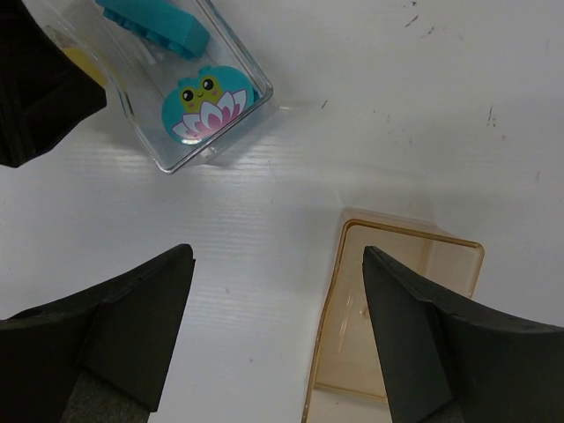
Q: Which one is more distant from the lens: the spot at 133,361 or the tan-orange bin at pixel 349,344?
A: the tan-orange bin at pixel 349,344
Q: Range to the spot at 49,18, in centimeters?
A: 25.4 centimeters
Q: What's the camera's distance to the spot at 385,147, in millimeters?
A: 249 millimeters
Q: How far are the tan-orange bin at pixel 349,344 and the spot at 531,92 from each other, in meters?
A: 0.225 meters
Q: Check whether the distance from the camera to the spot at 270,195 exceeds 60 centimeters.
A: nope
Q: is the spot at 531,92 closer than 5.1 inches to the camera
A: nope
